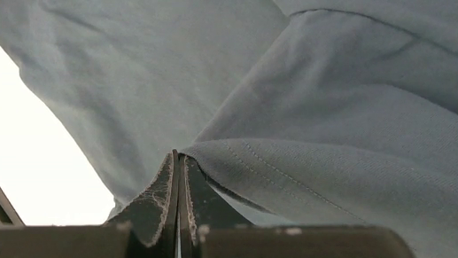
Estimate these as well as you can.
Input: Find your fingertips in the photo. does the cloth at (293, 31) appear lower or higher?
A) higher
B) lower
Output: A
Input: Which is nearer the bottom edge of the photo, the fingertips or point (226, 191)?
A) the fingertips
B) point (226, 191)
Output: B
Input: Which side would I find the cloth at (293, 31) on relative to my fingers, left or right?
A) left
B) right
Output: B
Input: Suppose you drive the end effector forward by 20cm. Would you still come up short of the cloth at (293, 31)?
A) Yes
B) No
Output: B
